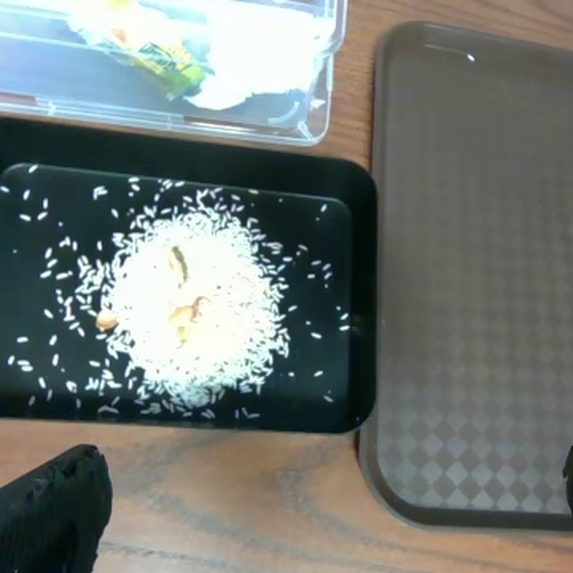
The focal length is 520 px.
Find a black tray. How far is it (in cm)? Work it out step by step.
Pixel: (53, 159)
Endpoints: (125, 422), (139, 136)
Apparent size = √((139 − 125)² + (422 − 136)²) = 286 px
Physical size ≈ 18.9 cm
Distance from the camera = focal length × physical size / apparent size = 520 × 18.9 / 286 = 34.4 cm
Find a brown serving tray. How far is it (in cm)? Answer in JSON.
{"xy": [559, 343], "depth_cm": 39.1}
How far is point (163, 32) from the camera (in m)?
0.33
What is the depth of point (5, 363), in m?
0.32
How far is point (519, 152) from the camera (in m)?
0.44
